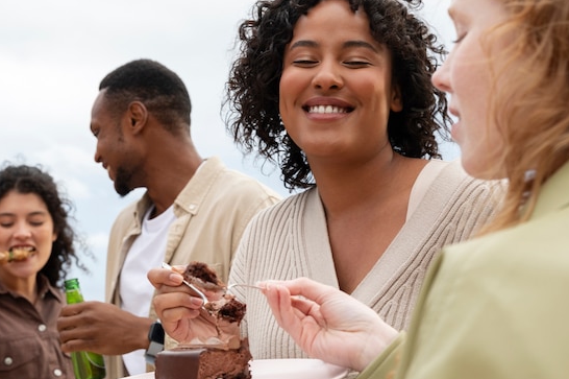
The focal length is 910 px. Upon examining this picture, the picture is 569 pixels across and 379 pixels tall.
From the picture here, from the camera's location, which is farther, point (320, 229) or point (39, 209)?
point (39, 209)

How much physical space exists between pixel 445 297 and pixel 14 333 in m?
4.87

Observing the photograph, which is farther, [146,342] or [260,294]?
[146,342]

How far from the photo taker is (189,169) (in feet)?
15.4

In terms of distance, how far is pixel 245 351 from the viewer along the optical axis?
2470mm

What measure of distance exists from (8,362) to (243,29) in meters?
2.94

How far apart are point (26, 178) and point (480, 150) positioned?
541 centimetres

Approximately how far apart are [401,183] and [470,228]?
321 millimetres

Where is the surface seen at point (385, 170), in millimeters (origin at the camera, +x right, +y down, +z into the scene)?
(310, -58, 2802)

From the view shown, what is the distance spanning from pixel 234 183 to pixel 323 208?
5.02 ft

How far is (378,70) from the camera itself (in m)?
2.80

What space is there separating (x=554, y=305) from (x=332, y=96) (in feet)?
6.41

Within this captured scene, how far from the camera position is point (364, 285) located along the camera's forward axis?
2552 millimetres

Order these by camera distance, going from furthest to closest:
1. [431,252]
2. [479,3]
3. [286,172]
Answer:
[286,172], [431,252], [479,3]

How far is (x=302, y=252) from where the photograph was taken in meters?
2.77

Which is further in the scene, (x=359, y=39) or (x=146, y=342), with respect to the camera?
(x=146, y=342)

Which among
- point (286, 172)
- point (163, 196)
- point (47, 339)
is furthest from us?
point (47, 339)

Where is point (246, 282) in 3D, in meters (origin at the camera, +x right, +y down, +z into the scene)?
(-0.12, 0.29, 2.89)

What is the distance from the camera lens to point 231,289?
2.87 m

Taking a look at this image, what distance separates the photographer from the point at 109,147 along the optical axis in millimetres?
4834

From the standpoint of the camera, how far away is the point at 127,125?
15.9ft

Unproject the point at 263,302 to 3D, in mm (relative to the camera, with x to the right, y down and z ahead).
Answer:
(-64, 339, 2740)

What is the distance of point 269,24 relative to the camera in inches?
119
